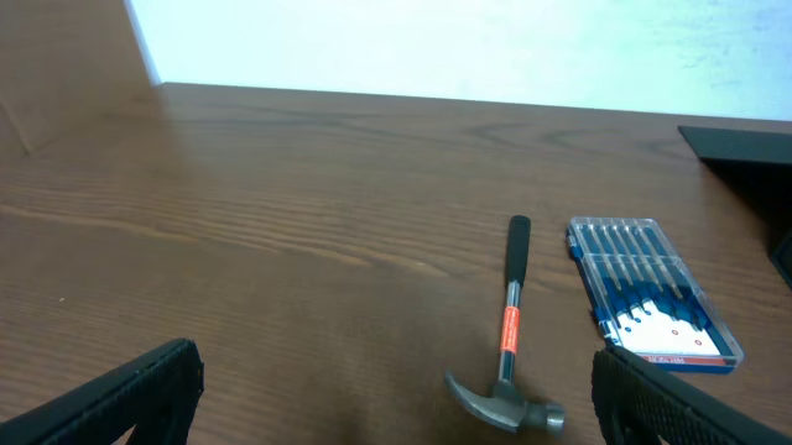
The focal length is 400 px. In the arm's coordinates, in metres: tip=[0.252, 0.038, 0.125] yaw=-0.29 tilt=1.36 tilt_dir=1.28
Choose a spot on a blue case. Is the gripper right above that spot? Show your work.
Blue case: pixel (658, 319)
Going straight down, the gripper lands: below the image
Offset right in the image ≈ 0.170 m
Offset up in the image ≈ 0.114 m
Image right, in the arm's axes = (cos(yaw), sin(yaw)) = (cos(-0.29), sin(-0.29)) = (0.958, -0.286)
Image up, in the arm's axes = (-sin(yaw), cos(yaw)) = (0.286, 0.958)
Move = offset right × image right + offset up × image up = 0.170 × (0.958, -0.286) + 0.114 × (0.286, 0.958) = (0.195, 0.061) m
Goal = tip + move = (0.252, 0.038) + (0.195, 0.061) = (0.447, 0.099) m
Distance to move = √(0.195² + 0.061²) = 0.204 m
Lined up (within 0.02 m)? 0.204 ≥ 0.02, so no
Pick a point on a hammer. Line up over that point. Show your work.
Hammer: pixel (504, 409)
Going straight down, the gripper lands: below the image
Offset right in the image ≈ 0.055 m
Offset up in the image ≈ 0.051 m
Image right, in the arm's axes = (cos(yaw), sin(yaw)) = (cos(-0.29), sin(-0.29)) = (0.958, -0.286)
Image up, in the arm's axes = (-sin(yaw), cos(yaw)) = (0.286, 0.958)
Move = offset right × image right + offset up × image up = 0.055 × (0.958, -0.286) + 0.051 × (0.286, 0.958) = (0.067, 0.033) m
Goal = tip + move = (0.252, 0.038) + (0.067, 0.033) = (0.319, 0.071) m
Distance to move = √(0.067² + 0.033²) = 0.075 m
Lined up before moving (within 0.02 m)? 0.075 ≥ 0.02, so no
